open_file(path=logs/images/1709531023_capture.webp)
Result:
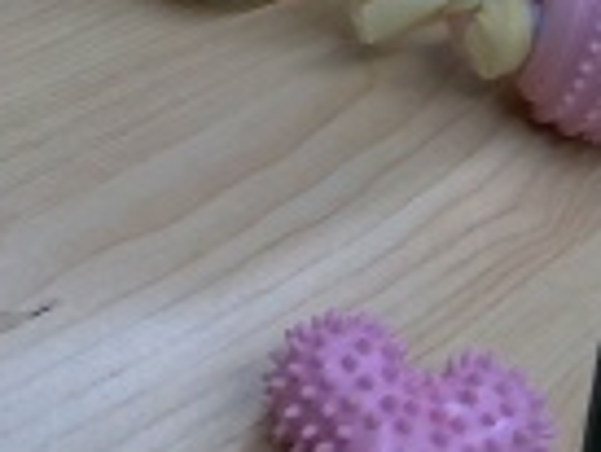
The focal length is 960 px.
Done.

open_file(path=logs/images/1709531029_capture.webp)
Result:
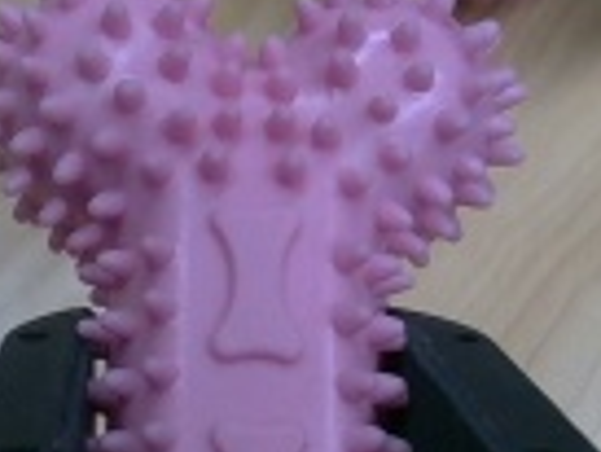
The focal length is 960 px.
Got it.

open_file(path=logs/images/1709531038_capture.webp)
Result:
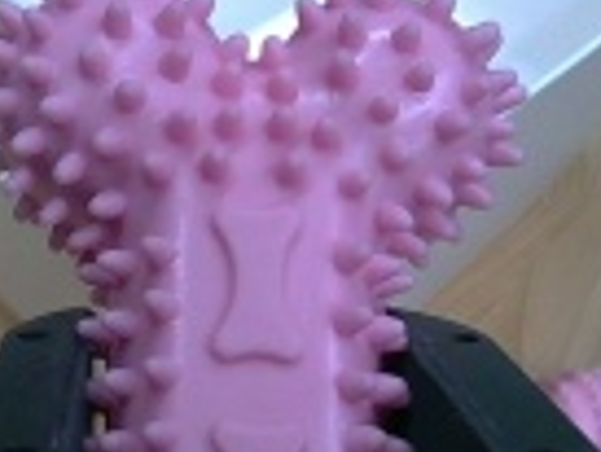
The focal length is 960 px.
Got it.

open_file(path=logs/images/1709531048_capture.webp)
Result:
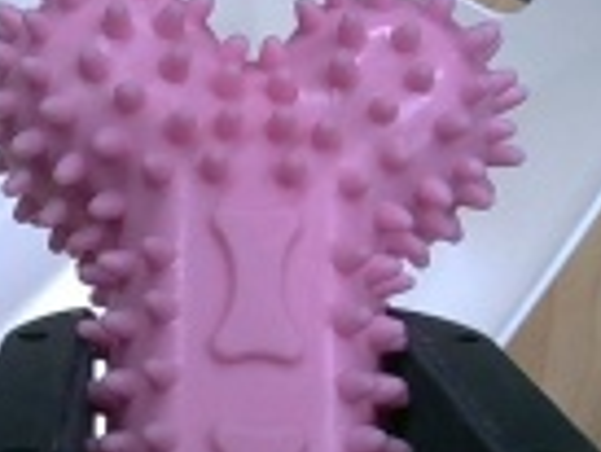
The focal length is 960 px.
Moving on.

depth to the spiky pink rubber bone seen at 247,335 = 3.4 in
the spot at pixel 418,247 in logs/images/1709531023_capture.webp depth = 9.9 in
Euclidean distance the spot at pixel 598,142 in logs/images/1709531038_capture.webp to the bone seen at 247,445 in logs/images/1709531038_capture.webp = 14.2 in
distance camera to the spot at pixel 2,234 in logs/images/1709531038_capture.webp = 9.9 in
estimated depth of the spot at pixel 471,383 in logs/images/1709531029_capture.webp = 3.5 in
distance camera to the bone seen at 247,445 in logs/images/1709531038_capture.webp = 3.2 in
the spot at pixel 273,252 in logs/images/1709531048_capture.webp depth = 3.5 in
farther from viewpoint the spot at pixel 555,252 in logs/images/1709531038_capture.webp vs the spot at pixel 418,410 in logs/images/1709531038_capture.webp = The spot at pixel 555,252 in logs/images/1709531038_capture.webp
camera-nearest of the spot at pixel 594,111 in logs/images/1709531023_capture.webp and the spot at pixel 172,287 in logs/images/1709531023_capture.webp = The spot at pixel 172,287 in logs/images/1709531023_capture.webp
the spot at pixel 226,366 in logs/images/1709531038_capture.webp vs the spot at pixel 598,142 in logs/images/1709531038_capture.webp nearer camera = The spot at pixel 226,366 in logs/images/1709531038_capture.webp
